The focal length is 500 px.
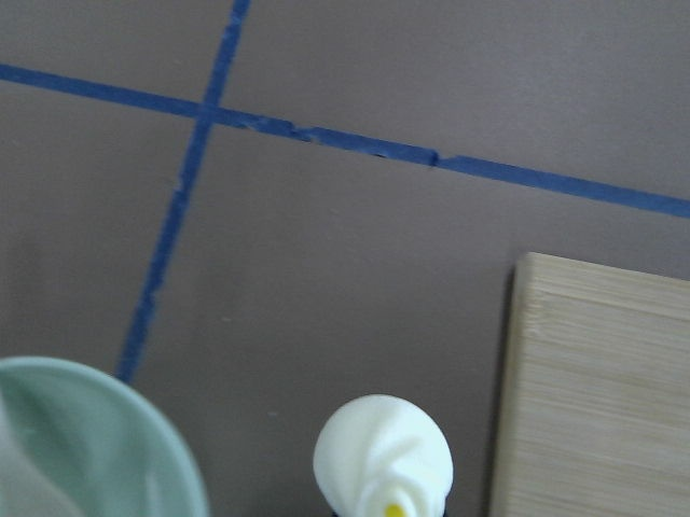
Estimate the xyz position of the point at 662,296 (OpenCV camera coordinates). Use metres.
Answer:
(0.148, 0.019, 0.232)

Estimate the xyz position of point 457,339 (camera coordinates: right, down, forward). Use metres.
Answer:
(0.054, 0.041, 0.243)

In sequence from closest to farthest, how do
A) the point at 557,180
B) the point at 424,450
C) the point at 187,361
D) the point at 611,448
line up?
1. the point at 424,450
2. the point at 611,448
3. the point at 187,361
4. the point at 557,180

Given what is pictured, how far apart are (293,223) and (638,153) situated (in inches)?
7.43

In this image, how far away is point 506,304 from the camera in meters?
0.247

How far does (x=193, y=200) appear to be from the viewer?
0.868 ft

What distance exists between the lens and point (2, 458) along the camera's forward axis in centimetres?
18.9

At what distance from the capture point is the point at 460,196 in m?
0.263

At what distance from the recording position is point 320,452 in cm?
16.3

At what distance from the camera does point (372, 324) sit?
247 millimetres

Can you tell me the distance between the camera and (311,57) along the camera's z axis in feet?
0.939

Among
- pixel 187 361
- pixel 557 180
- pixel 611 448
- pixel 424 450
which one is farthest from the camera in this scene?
pixel 557 180

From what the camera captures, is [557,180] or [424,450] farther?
[557,180]

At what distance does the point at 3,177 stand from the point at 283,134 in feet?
0.502

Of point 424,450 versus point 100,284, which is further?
point 100,284

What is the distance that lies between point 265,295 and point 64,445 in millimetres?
107

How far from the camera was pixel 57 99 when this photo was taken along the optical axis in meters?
0.281

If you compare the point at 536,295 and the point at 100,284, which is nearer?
the point at 536,295

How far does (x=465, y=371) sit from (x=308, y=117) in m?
0.158

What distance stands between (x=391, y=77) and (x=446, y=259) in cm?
11.0

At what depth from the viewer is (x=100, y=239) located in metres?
0.260

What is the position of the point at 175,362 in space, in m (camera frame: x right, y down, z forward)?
(-0.083, 0.051, 0.243)

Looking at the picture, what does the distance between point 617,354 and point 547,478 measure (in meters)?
0.064
